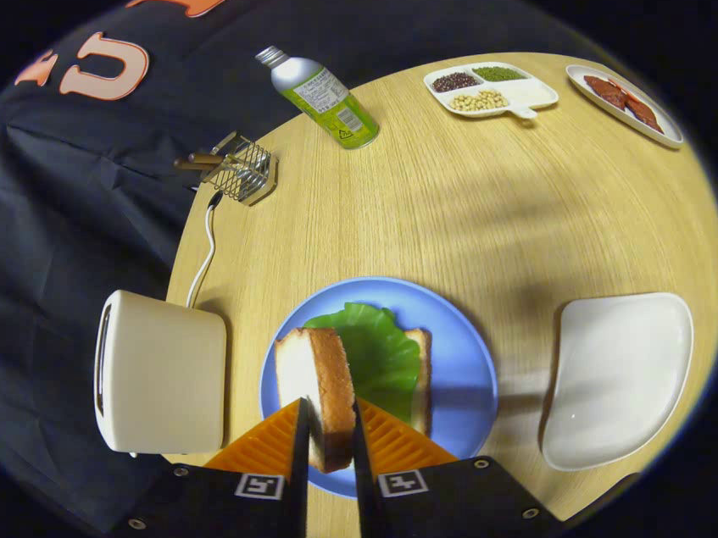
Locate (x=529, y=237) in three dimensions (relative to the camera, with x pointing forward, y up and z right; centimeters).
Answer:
(19.1, 3.1, 13.6)

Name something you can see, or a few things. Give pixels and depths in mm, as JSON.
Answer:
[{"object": "bread", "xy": [421, 380], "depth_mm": 173}, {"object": "toast", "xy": [318, 388], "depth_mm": 112}, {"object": "greens", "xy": [379, 358], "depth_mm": 183}]

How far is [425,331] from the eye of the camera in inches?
7.53

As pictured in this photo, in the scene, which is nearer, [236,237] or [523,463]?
[523,463]

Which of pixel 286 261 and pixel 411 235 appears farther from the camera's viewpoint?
pixel 286 261

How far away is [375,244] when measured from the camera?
0.27 meters

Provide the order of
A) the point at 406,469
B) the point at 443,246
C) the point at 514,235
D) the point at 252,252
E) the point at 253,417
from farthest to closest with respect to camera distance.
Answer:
the point at 252,252 → the point at 253,417 → the point at 443,246 → the point at 514,235 → the point at 406,469

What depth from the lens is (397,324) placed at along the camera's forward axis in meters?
0.21

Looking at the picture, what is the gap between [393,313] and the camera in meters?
0.21

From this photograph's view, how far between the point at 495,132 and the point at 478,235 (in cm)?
14.4

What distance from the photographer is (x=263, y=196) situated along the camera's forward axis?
413 mm

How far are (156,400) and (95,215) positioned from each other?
83.7cm

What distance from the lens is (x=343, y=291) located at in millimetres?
231

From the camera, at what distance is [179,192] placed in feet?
2.62

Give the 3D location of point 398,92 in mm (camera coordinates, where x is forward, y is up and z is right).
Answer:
(351, 319, 73)

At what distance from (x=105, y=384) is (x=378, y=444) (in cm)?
26.3

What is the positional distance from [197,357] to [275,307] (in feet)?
0.39

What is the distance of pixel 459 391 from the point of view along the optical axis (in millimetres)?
165
